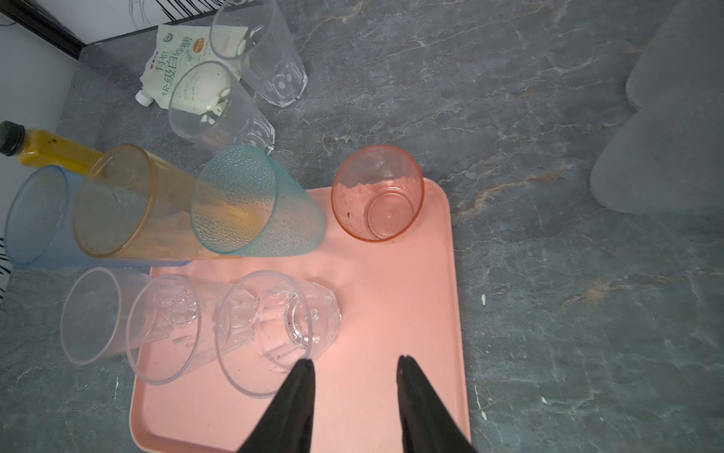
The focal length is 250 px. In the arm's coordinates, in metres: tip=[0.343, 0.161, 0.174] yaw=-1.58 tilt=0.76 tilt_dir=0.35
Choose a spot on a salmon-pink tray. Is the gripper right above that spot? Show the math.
Salmon-pink tray: at (391, 293)
Where the gripper would land: (404, 321)
Offset right in the picture ~ -0.010 m
Offset up in the picture ~ 0.024 m
Picture right, in the arm's axes = (cos(yaw), sin(yaw)) = (cos(-1.58), sin(-1.58)) = (-0.009, -1.000)
Picture up, in the arm's axes = (-sin(yaw), cos(yaw)) = (1.000, -0.009)
Move = offset right * picture right + offset up * picture up = -0.010 * (-0.009, -1.000) + 0.024 * (1.000, -0.009) = (0.024, 0.010) m
New position = tip + move = (0.343, 0.161) + (0.024, 0.010) = (0.367, 0.171) m
Distance to move = sqrt(0.024**2 + 0.010**2) = 0.026 m
Lined up (within 0.02 m)? 0.026 >= 0.02, so no
